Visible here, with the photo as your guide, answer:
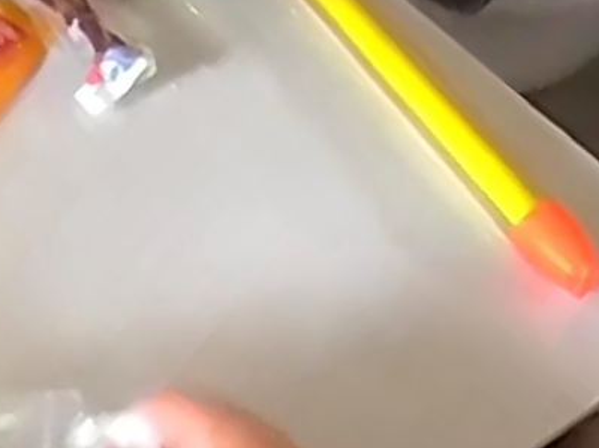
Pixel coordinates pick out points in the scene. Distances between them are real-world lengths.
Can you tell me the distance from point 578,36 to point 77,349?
3.005ft

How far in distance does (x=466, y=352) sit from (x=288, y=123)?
0.539ft

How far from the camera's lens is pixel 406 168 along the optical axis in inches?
24.05

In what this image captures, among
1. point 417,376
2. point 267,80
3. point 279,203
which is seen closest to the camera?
point 417,376

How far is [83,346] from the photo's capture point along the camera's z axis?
20.77 inches

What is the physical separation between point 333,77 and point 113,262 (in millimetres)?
171

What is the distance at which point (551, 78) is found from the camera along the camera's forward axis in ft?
4.360

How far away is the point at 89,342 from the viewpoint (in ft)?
1.737

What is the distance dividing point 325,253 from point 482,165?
93 mm

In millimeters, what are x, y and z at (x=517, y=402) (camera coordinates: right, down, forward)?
(93, 76, 518)

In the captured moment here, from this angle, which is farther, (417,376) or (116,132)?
(116,132)

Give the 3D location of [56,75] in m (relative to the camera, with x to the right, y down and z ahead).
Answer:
(-0.130, -0.079, 0.632)

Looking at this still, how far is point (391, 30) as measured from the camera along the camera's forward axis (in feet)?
2.190

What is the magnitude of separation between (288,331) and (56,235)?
0.119 meters

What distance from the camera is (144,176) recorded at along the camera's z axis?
59.8 centimetres

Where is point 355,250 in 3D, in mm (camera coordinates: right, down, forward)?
(27, 13, 578)

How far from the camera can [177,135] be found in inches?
24.28

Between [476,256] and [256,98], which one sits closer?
[476,256]

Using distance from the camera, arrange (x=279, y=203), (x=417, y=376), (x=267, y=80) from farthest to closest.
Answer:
1. (x=267, y=80)
2. (x=279, y=203)
3. (x=417, y=376)

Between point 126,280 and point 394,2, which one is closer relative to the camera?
point 126,280

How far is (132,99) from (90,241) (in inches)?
3.70

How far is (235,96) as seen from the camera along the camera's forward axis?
644mm

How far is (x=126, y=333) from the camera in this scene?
1.756ft
